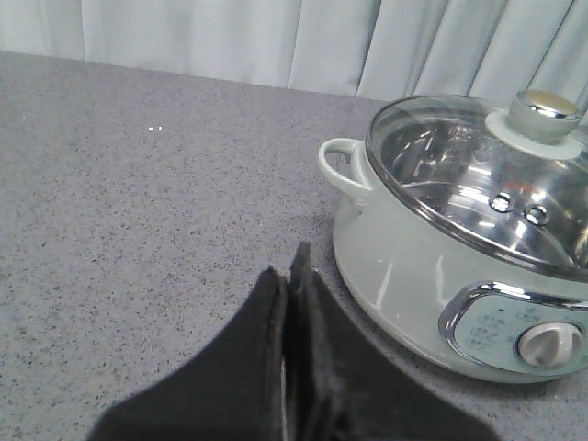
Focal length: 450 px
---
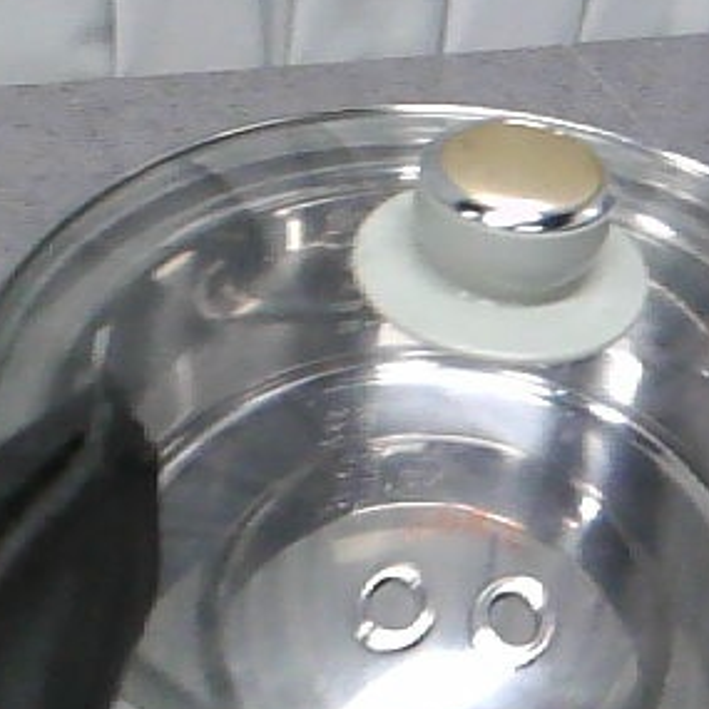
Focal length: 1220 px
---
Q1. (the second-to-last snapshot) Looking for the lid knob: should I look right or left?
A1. right

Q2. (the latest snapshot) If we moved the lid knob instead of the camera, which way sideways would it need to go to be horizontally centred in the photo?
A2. left

